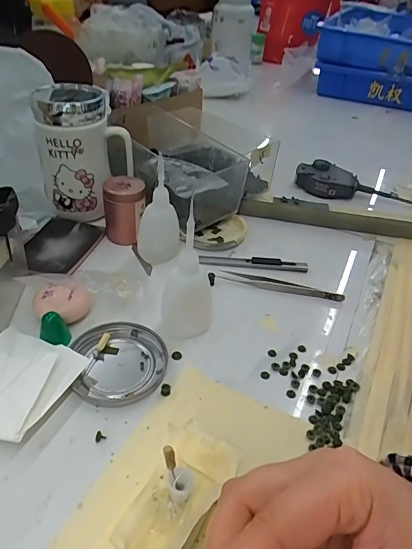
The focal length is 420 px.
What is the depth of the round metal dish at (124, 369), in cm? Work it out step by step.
Edge pixels: (70, 348), (167, 348)
Physical span across the view ≈ 7.8 cm
Span in pixels = 167 - 70 = 97 px
Distance from the camera = focal length · physical span / span in pixels = 420 · 7.8 / 97 = 33.8 cm
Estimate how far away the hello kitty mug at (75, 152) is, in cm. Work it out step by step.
Edge pixels: (69, 83), (95, 220)
Physical span across the view ≈ 16.0 cm
Span in pixels = √((95 - 69)² + (220 - 83)²) = 139 px
Distance from the camera = focal length · physical span / span in pixels = 420 · 16.0 / 139 = 48.3 cm
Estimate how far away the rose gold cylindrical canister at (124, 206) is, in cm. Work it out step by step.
Edge pixels: (124, 176), (124, 245)
Physical span across the view ≈ 7.8 cm
Span in pixels = 245 - 176 = 69 px
Distance from the camera = focal length · physical span / span in pixels = 420 · 7.8 / 69 = 47.5 cm
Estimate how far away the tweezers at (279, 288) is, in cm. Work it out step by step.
Edge pixels: (218, 274), (344, 298)
Physical span across the view ≈ 13.2 cm
Span in pixels = √((344 - 218)² + (298 - 274)²) = 128 px
Distance from the camera = focal length · physical span / span in pixels = 420 · 13.2 / 128 = 43.3 cm
